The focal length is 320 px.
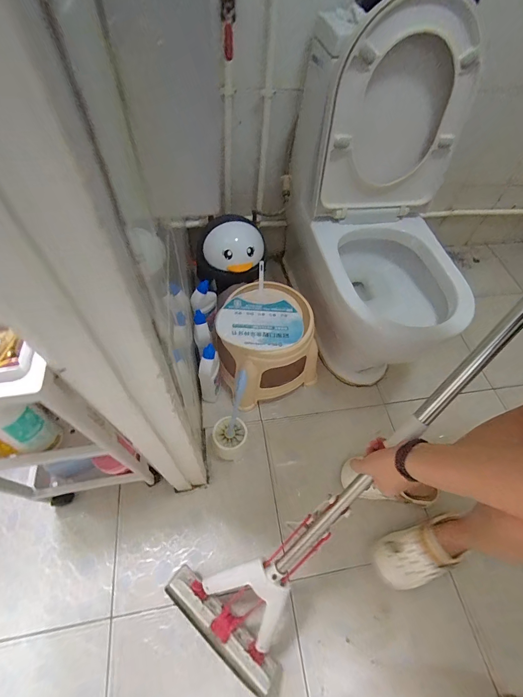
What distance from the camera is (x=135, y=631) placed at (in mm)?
703

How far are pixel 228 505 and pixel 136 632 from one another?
316mm

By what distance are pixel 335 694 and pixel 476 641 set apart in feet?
1.14

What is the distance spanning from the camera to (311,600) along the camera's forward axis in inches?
29.64

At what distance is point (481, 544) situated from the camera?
69.9 centimetres

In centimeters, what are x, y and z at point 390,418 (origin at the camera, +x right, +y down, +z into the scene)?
(41.3, 22.6, 102.6)

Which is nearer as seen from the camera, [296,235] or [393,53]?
[393,53]

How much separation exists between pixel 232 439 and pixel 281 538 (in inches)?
11.04

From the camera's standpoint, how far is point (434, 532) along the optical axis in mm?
738

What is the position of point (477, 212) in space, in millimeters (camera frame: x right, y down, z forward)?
(913, -576, 1353)

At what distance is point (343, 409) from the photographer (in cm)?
103.0

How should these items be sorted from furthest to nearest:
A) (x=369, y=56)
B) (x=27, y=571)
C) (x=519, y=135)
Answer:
(x=519, y=135), (x=27, y=571), (x=369, y=56)

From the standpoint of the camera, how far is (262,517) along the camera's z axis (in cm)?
85.6

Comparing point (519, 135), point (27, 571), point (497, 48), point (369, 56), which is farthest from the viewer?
point (519, 135)

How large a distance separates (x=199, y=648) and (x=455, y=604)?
1.985 feet

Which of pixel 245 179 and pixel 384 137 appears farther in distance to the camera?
pixel 245 179

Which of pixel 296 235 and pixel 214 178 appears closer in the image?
pixel 214 178

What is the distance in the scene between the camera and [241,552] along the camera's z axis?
2.624 ft

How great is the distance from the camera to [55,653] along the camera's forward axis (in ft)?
2.20

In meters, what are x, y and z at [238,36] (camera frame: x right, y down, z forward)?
(-0.060, -0.806, 0.824)

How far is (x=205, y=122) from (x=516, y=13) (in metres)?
0.84

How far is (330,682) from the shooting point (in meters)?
0.68

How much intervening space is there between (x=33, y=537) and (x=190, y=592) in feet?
1.44
